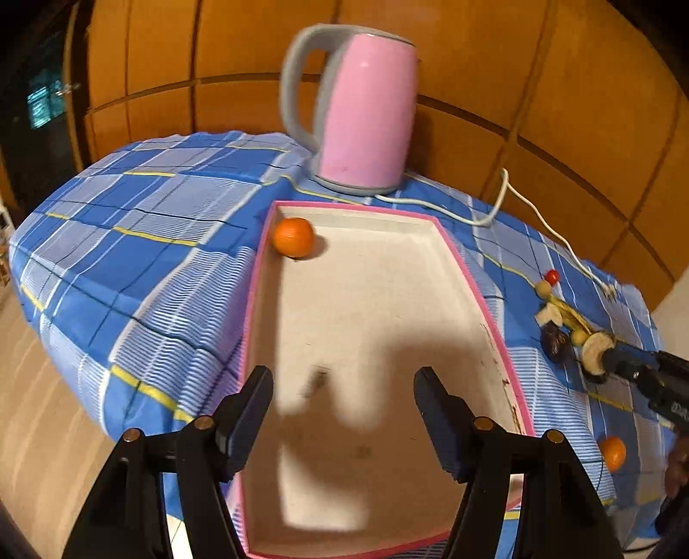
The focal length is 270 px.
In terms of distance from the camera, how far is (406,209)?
342 mm

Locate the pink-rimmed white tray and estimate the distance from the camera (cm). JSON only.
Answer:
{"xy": [366, 301], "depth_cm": 22.7}

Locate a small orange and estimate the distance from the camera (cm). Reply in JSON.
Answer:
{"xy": [294, 237], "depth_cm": 22.6}

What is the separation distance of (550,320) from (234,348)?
1.066ft

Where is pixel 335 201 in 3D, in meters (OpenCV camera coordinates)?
(-0.009, -0.131, 0.336)

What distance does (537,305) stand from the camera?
0.28 meters

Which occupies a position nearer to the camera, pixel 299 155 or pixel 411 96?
pixel 411 96

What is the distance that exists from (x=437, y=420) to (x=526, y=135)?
1.785 ft

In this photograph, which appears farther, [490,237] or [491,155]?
[491,155]

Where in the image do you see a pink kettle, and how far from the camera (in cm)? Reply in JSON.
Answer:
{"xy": [361, 112], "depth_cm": 26.7}

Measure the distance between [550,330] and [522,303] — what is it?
56 mm

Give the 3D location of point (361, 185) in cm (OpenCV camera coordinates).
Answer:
(2.6, -15.8, 34.2)

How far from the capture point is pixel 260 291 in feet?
0.64

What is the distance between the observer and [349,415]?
0.16m

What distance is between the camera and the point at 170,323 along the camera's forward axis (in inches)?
7.11

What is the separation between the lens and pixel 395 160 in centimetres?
33.4

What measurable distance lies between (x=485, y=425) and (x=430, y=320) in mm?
158

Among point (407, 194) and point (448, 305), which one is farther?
point (407, 194)

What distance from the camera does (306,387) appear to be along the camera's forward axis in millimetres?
169

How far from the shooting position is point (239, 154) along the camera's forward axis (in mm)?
427
